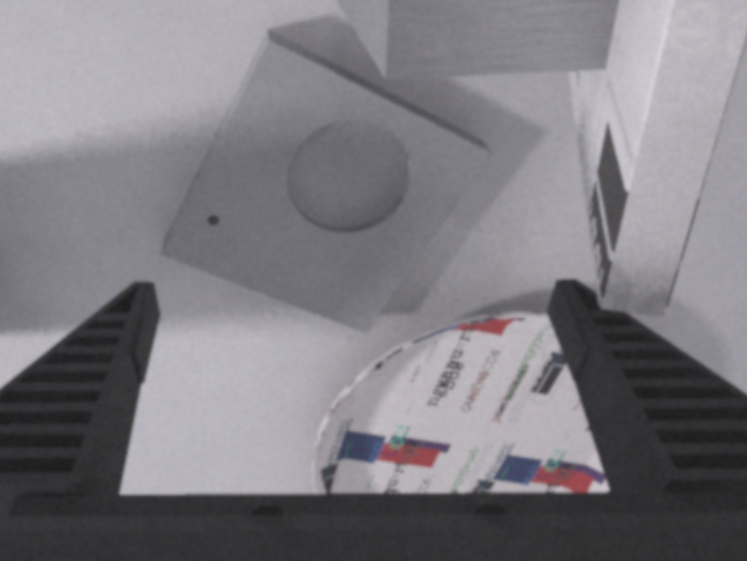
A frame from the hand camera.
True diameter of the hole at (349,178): 4.8 cm
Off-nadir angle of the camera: 35 degrees
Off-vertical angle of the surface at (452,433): 90 degrees
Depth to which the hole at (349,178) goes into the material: 0.5 cm
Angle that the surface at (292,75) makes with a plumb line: 90 degrees
